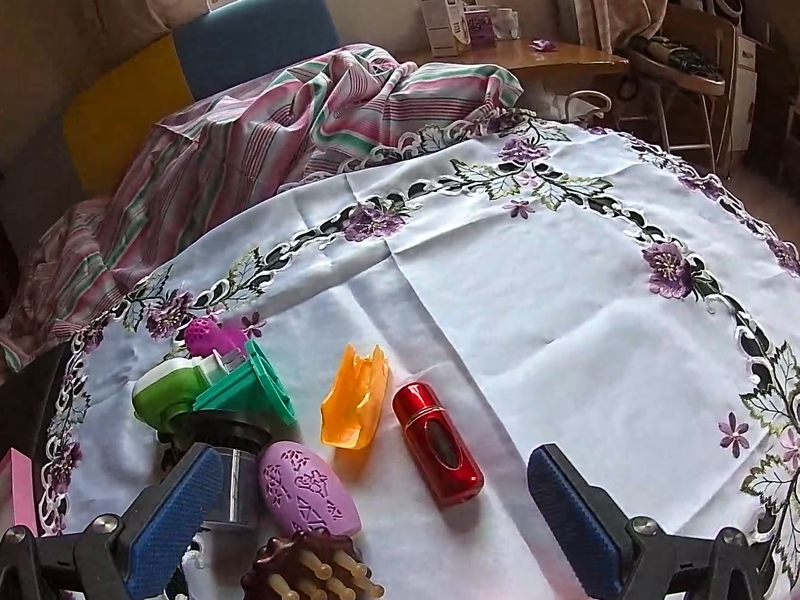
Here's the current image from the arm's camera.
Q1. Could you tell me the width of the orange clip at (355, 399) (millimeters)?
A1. The orange clip at (355, 399): about 33 millimeters.

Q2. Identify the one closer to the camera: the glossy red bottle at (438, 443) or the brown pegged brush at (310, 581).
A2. The brown pegged brush is the nearer one.

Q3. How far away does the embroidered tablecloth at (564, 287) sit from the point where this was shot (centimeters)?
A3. 25 centimeters.

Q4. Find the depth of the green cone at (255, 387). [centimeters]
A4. The camera is 23 centimeters from the green cone at (255, 387).

